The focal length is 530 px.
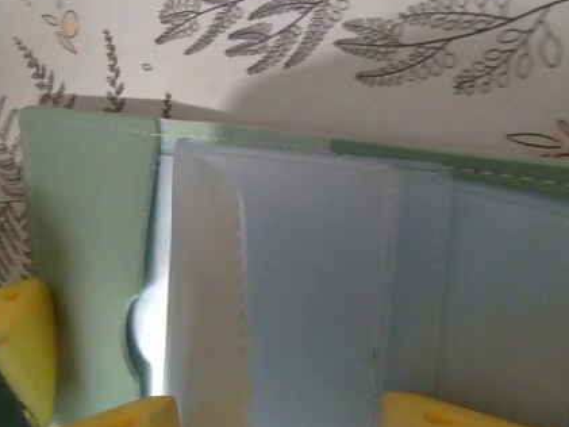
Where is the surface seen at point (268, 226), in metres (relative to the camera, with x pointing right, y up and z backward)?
(-0.003, -0.002, -0.099)

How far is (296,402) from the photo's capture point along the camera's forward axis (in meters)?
0.10

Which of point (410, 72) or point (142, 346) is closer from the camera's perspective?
point (410, 72)

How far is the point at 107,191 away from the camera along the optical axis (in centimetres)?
13.5

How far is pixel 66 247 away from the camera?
0.15 metres

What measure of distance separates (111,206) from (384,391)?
8.1 centimetres

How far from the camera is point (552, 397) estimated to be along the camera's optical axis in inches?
3.26

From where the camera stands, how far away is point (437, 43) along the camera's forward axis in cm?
9.0

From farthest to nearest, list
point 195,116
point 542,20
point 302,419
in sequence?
point 195,116
point 302,419
point 542,20

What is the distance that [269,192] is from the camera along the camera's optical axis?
0.10 meters

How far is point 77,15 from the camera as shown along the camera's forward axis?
0.14 meters

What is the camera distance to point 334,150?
102mm

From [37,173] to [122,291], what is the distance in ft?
0.16

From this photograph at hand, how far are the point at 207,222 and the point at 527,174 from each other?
0.06 metres

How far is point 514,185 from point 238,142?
55mm

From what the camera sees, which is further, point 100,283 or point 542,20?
point 100,283

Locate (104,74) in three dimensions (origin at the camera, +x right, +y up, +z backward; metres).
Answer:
(-0.047, 0.037, -0.138)

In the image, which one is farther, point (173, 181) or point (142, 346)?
point (142, 346)

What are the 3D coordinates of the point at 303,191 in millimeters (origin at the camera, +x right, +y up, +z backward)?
(3, 4, -95)

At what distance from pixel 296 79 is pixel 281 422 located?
0.223 feet

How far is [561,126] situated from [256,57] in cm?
6.0

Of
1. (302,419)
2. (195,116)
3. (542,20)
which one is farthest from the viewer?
(195,116)

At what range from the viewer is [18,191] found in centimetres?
16.7
